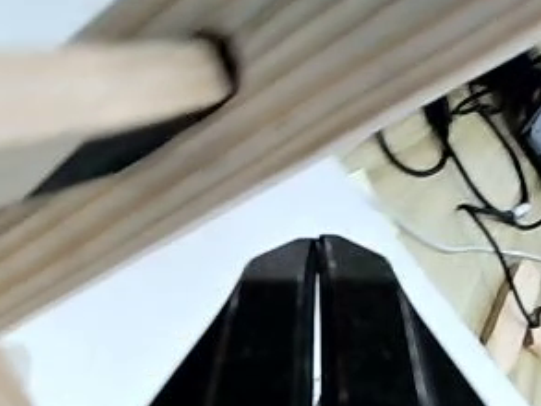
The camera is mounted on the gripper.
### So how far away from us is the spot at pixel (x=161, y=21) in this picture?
I'd estimate 8.1 cm.

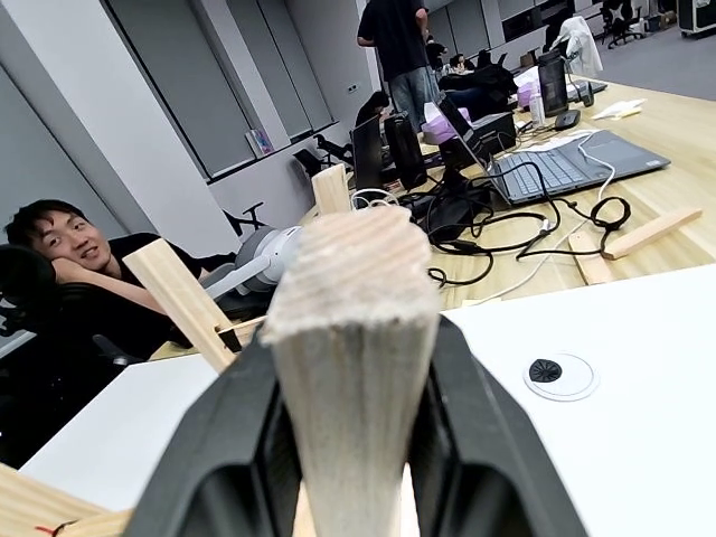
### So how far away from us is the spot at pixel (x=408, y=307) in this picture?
I'd estimate 5.9 cm.

